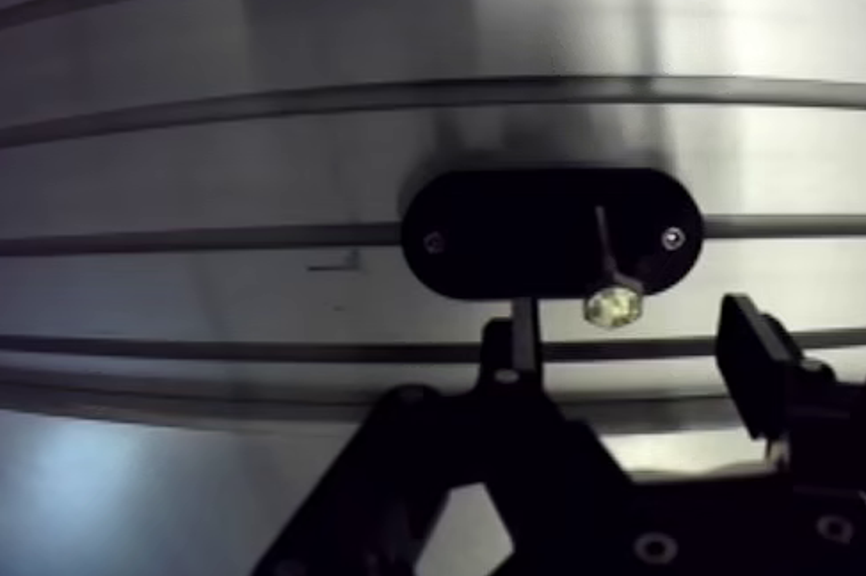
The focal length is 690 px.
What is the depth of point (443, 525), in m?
0.283
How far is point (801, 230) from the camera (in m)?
0.243
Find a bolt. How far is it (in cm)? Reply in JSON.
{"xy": [614, 306], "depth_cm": 19.7}
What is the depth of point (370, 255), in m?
0.245
